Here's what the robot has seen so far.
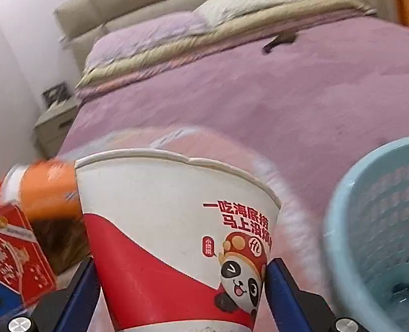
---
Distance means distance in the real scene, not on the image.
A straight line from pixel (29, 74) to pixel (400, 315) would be 2594 mm long.
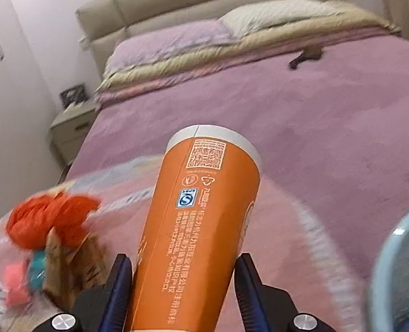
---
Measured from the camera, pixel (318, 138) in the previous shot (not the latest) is 643 mm away.
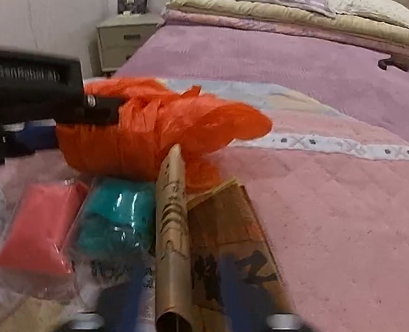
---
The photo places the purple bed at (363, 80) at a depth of 888 mm.
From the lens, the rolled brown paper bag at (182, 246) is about 121 mm away.
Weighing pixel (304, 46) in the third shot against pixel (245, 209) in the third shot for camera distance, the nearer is pixel (245, 209) in the third shot.
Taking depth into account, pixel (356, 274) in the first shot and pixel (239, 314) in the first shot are 139 mm apart.
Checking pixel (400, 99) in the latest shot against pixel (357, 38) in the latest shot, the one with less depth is pixel (400, 99) in the latest shot.
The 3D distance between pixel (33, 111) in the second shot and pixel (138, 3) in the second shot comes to 1032 mm.
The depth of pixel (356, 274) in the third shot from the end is 192 mm.
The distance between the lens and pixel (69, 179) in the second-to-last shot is 960 mm.
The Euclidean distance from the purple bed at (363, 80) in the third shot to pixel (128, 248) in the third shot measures 979 mm.
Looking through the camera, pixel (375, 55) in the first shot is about 955 mm away.
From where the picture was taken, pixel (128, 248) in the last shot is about 149 mm away.
